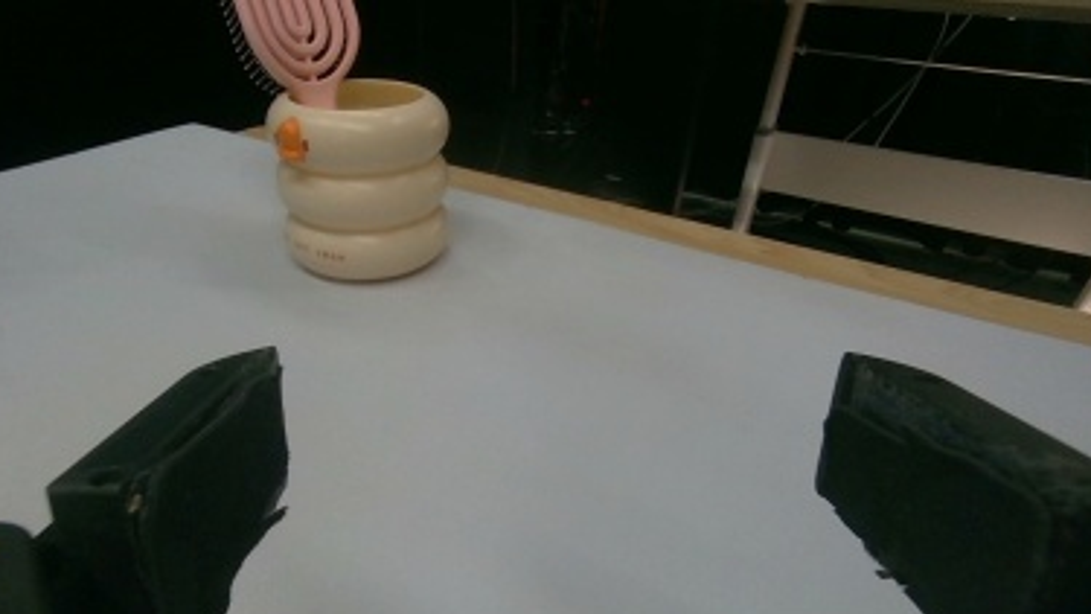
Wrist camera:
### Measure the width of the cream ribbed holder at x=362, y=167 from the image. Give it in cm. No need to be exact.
9 centimeters

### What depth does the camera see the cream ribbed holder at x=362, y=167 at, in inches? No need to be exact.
13 inches

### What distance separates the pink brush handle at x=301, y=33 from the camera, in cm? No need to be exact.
34 centimeters

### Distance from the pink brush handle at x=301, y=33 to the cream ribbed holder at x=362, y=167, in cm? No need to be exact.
8 centimeters

